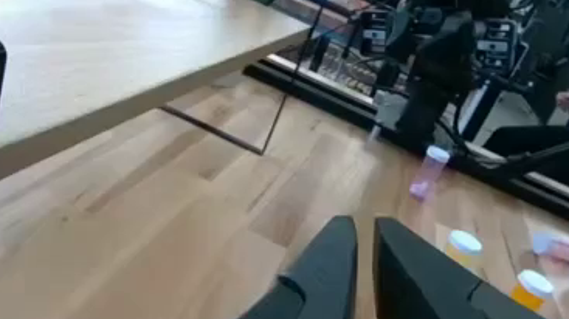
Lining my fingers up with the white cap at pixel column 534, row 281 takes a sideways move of 0.153 m to the right.
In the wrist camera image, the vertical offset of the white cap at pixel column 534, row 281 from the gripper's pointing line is 0.172 m down.
